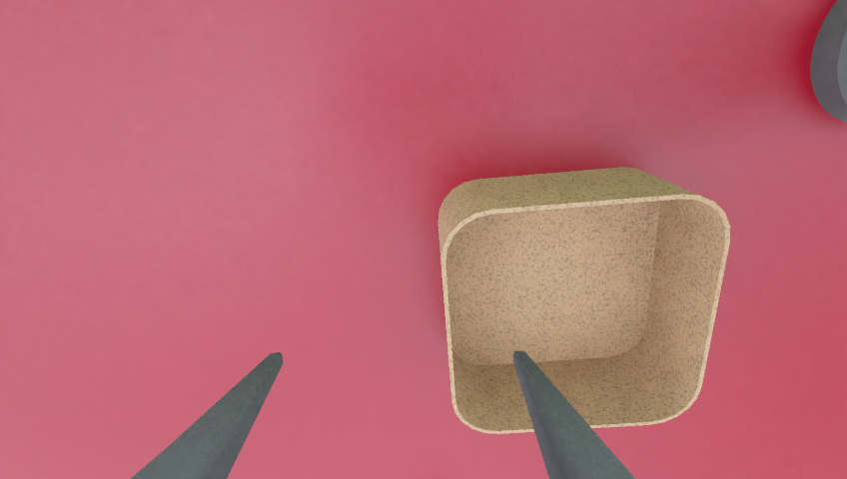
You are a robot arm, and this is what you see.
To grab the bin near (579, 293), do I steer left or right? Looks like right.
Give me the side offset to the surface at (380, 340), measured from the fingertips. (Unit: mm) Should be 25 millimeters left.
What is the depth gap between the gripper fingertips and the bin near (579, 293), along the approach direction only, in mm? Roughly 145 millimeters ahead of the tips.
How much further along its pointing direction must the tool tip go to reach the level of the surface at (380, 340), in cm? Something like 15.0 centimeters.
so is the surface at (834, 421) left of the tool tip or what No.
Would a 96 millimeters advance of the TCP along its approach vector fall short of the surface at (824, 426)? Yes.
